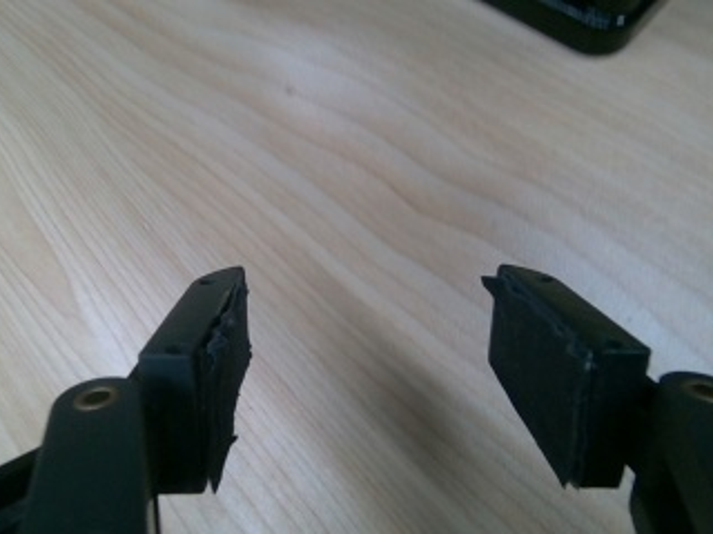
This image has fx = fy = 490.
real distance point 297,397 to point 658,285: 11.1cm
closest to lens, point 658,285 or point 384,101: point 658,285
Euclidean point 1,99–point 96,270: 9.8cm
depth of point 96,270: 16.6cm
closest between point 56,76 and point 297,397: point 297,397
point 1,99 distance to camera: 19.6cm
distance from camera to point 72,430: 5.7cm
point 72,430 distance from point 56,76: 19.5cm
